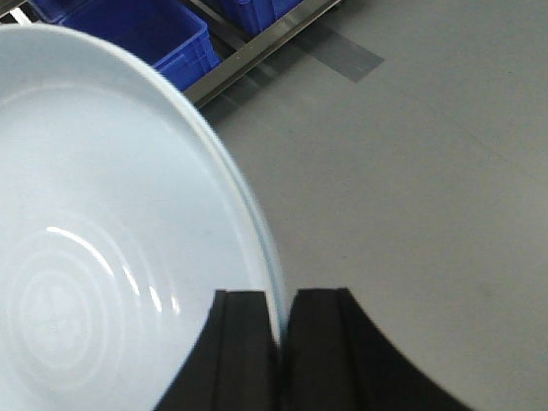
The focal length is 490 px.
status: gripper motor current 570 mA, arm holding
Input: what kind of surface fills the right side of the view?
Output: a plain grey floor
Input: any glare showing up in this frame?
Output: Yes, there are a few bright curved streaks of reflected light on the white round item at the left.
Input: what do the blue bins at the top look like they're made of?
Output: They look like plastic.
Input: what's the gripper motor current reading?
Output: 570 mA
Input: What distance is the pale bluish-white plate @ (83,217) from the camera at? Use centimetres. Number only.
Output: 16.3
